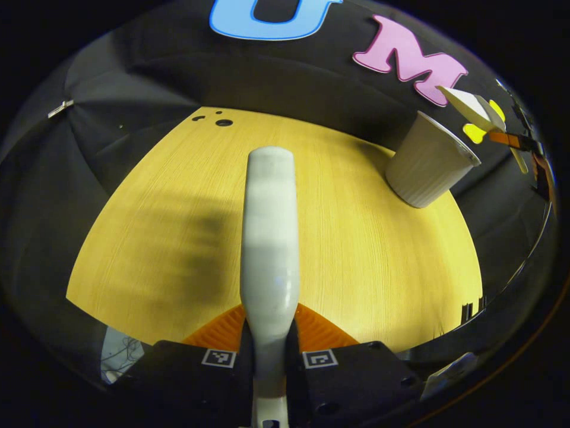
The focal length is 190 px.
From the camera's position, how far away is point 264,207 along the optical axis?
0.381ft

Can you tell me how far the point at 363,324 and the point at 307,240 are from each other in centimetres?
18.0

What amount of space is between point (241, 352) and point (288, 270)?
60mm

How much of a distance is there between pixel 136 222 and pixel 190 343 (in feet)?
0.871

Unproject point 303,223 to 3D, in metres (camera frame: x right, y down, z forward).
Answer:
(0.031, 0.018, 0.315)

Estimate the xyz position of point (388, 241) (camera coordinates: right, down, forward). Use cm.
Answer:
(20.4, 6.0, 33.2)

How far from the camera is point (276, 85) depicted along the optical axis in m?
0.410

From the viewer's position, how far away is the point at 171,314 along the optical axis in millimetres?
179

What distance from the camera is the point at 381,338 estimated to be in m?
0.211

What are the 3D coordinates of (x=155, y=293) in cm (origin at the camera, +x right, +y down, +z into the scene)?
(-17.1, 12.1, 18.9)

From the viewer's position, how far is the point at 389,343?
205mm

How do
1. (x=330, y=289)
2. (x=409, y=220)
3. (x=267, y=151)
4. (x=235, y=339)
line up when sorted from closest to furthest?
1. (x=235, y=339)
2. (x=267, y=151)
3. (x=330, y=289)
4. (x=409, y=220)

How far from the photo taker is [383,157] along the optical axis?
1.787 feet

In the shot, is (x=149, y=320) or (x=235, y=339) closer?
(x=235, y=339)

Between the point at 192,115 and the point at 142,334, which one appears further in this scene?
the point at 192,115

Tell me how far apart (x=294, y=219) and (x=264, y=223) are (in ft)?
0.065

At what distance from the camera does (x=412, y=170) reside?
1.201ft

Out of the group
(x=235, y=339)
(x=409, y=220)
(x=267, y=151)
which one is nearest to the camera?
(x=235, y=339)

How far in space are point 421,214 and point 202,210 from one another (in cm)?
51.0

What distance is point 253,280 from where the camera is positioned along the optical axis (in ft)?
0.327

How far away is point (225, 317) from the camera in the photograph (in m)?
0.105

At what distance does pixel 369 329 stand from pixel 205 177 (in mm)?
412

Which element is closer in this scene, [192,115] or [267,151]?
[267,151]
